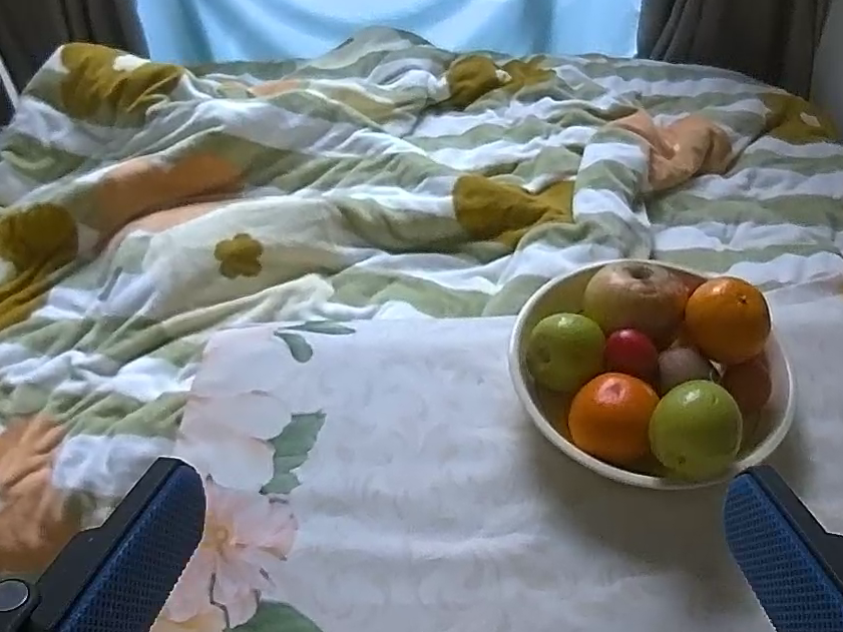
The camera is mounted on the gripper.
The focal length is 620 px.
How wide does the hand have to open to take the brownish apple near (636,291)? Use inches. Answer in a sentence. A grasp on the brownish apple near (636,291) requires a jaw opening of about 2.7 inches.
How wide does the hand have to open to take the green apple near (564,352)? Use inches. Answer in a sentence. A grasp on the green apple near (564,352) requires a jaw opening of about 2.1 inches.
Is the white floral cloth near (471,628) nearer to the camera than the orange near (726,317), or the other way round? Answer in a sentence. Between the orange near (726,317) and the white floral cloth near (471,628), the one more in the foreground is the white floral cloth.
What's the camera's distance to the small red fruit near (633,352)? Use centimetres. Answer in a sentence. The camera is separated from the small red fruit near (633,352) by 37.3 centimetres.
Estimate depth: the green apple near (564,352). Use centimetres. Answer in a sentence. The camera is separated from the green apple near (564,352) by 38.3 centimetres.
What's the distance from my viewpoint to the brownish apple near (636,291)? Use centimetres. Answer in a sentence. The camera is separated from the brownish apple near (636,291) by 39.5 centimetres.
